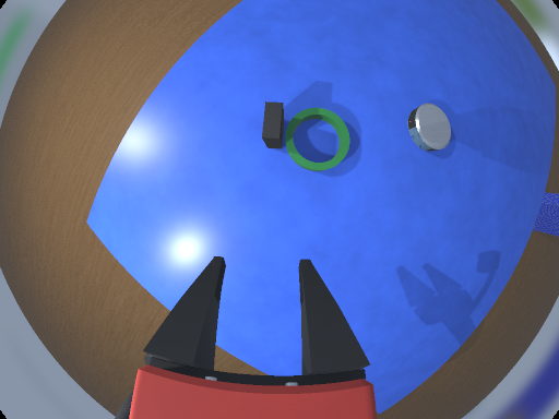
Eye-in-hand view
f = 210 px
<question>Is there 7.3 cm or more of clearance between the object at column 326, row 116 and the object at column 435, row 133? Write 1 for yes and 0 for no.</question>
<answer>1</answer>
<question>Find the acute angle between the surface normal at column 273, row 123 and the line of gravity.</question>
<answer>0 degrees</answer>
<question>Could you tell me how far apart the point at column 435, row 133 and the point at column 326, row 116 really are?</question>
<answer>19.5 cm</answer>
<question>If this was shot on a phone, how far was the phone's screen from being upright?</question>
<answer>83 degrees</answer>
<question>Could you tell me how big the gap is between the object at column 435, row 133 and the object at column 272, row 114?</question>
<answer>22.1 cm</answer>
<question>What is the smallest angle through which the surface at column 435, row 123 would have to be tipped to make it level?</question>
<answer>0 degrees</answer>
